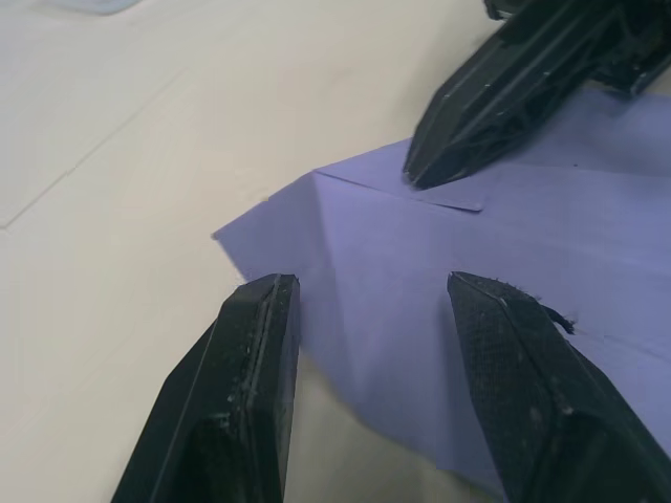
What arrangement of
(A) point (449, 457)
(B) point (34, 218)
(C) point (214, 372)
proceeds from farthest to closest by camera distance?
(B) point (34, 218) > (A) point (449, 457) > (C) point (214, 372)

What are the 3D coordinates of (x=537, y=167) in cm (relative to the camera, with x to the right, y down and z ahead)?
(6.1, -2.5, 12.5)

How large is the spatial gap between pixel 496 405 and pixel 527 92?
8.3cm

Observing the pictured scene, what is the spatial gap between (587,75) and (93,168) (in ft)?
0.67

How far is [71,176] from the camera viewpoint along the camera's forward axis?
197 mm

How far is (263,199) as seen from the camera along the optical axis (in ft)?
0.45

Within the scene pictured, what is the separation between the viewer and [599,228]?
0.362 feet

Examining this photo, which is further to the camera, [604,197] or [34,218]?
[34,218]

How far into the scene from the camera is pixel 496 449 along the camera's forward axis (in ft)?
0.23

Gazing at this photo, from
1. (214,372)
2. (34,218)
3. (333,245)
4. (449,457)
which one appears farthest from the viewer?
(34,218)

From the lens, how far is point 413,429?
0.09 metres

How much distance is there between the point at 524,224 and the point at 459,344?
0.132 ft

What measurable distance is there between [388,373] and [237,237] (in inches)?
2.63

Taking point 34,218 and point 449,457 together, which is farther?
point 34,218

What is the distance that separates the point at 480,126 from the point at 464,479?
0.289 ft

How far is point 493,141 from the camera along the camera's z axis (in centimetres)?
12.0

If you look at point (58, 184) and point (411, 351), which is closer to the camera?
point (411, 351)

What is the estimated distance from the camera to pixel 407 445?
0.300 feet

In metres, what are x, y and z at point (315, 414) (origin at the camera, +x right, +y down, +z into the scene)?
(-0.005, 0.039, 0.098)

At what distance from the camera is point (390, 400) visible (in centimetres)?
9.6

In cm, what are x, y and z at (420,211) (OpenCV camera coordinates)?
(2.6, -1.2, 12.4)

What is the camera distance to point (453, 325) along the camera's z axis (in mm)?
102

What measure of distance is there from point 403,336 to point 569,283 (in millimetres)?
44
